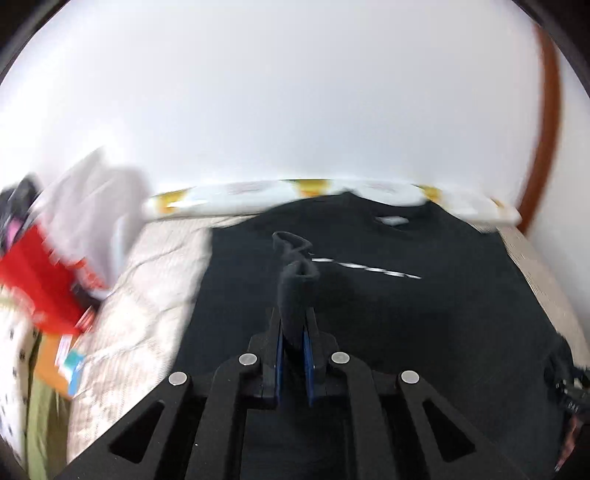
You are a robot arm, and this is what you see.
(1) Measure how far the spot at pixel (188, 241) and the spot at pixel (406, 222) are from each other. In centimeters, please. Round it.
Solution: approx. 34 centimeters
(2) Measure how far the spot at pixel (336, 248) and the spot at pixel (300, 235) are from each other. In centimeters, please. Round it.
Solution: approx. 5 centimeters
(3) Measure how far the spot at pixel (378, 297) and the spot at pixel (464, 292) are from each other. In centimeters, please. Round it.
Solution: approx. 13 centimeters
